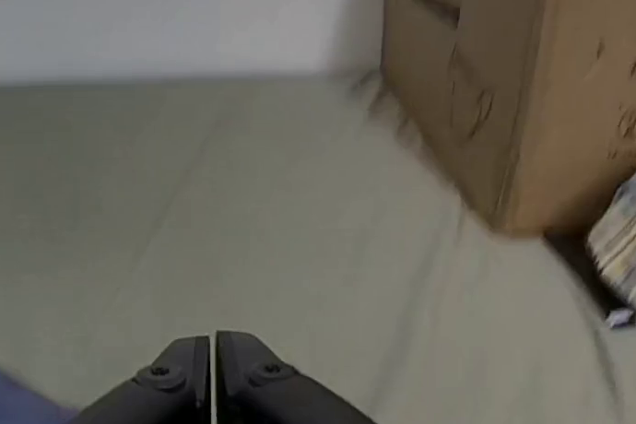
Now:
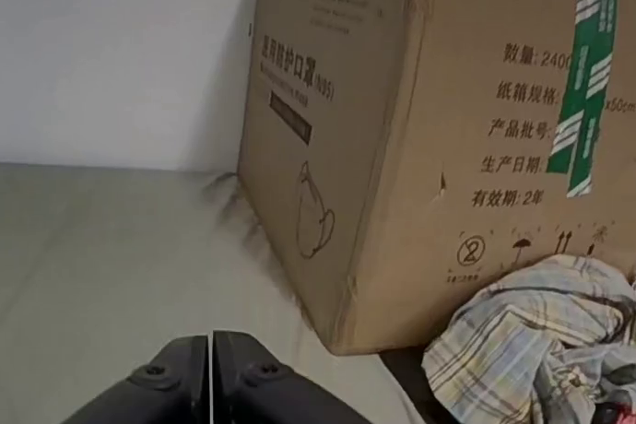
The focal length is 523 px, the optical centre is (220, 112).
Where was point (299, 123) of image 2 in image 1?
[444, 8]
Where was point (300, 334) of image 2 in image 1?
[460, 220]
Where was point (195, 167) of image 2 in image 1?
[339, 67]
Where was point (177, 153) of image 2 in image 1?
[320, 54]
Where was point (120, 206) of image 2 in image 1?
[270, 109]
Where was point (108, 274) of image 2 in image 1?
[266, 171]
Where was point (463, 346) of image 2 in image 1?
[627, 222]
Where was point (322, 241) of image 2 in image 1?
[480, 122]
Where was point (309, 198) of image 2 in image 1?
[463, 82]
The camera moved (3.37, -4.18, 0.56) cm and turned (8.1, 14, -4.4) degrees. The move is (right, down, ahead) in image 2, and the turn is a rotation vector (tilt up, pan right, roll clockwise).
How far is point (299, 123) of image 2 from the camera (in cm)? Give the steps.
In image 1: (444, 8)
Lens distortion: too large to triangulate
Estimated depth ~ 75.7 cm
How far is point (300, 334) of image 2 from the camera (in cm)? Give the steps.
In image 1: (460, 220)
Lens distortion: too large to triangulate
Estimated depth ~ 59.9 cm
